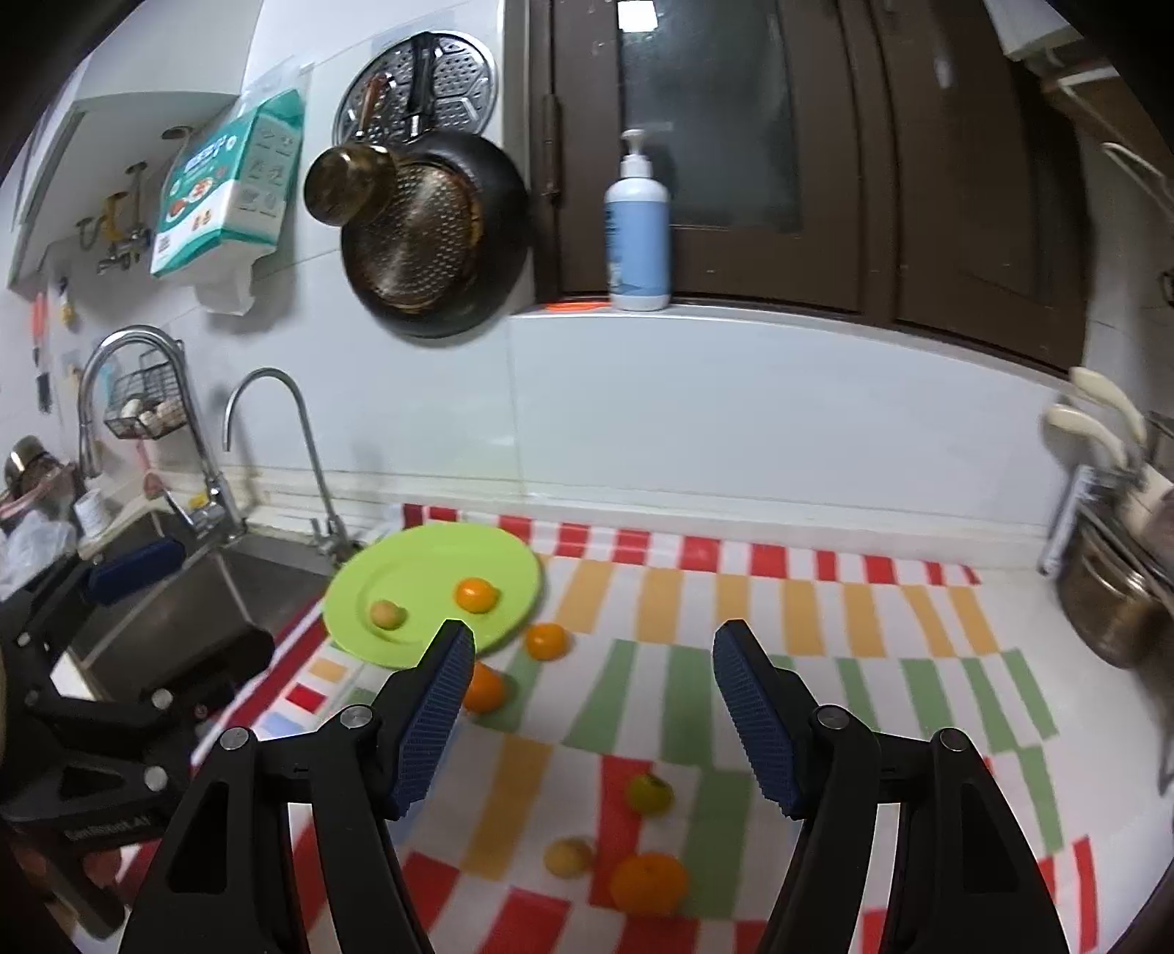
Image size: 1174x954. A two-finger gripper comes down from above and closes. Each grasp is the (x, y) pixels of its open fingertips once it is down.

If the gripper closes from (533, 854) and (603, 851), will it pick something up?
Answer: Yes

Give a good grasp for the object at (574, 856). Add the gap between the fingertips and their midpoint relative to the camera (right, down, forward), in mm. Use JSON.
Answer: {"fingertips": [[569, 831], [569, 891]], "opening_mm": 41, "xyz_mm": [-14, 204, 200]}

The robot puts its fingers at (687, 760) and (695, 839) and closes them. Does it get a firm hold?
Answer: No

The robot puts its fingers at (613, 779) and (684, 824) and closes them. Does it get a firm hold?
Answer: Yes

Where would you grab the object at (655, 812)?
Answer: [[646, 831], [649, 771]]

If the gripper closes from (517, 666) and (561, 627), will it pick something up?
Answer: Yes

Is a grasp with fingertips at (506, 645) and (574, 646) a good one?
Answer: No

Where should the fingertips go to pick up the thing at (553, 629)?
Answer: [[508, 656], [585, 641]]

